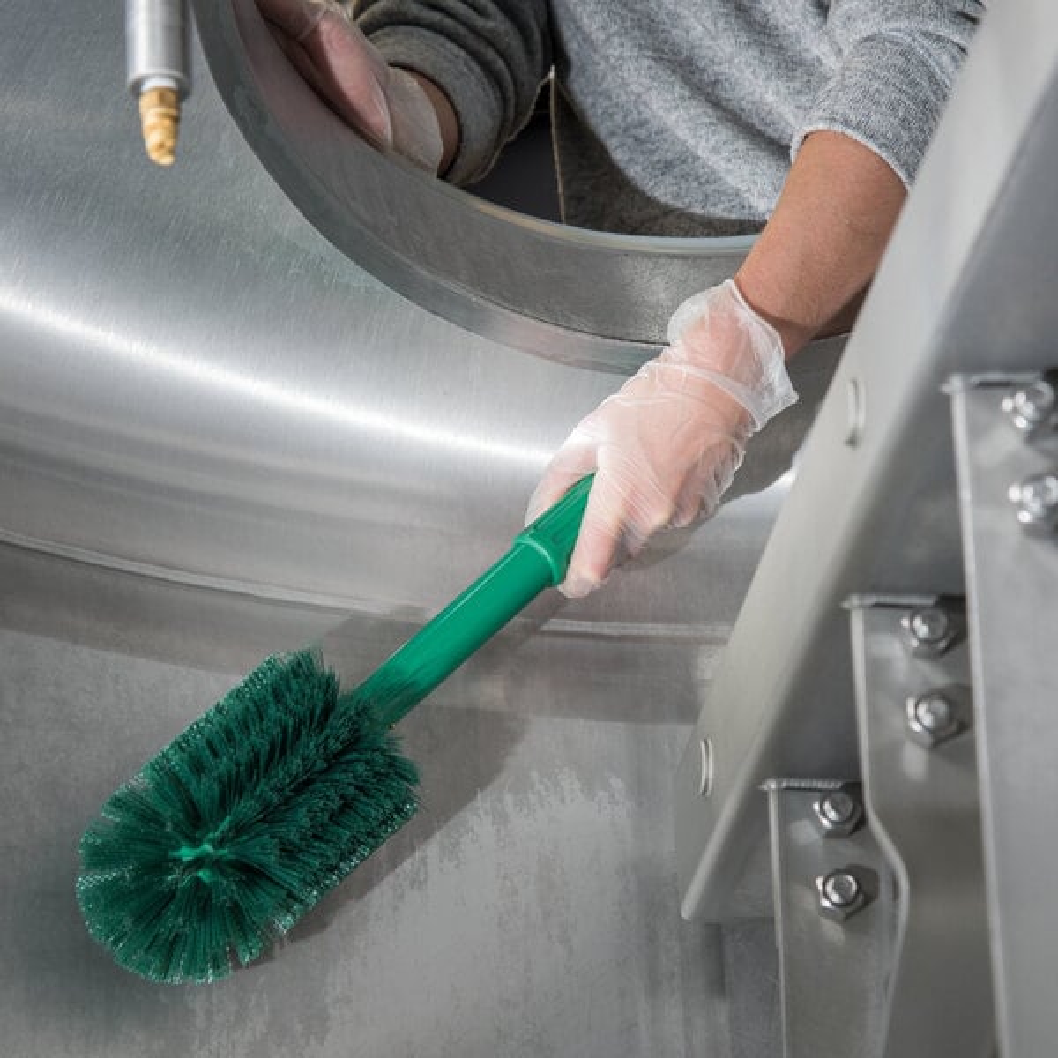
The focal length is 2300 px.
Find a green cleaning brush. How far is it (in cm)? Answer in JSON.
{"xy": [283, 787], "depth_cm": 114.6}
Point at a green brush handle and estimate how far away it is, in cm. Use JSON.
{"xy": [478, 609], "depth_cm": 120.6}
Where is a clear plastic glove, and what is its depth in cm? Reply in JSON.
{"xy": [669, 434], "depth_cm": 125.3}
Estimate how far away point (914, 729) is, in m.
0.970
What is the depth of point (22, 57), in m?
1.310
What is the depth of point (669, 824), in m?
1.219
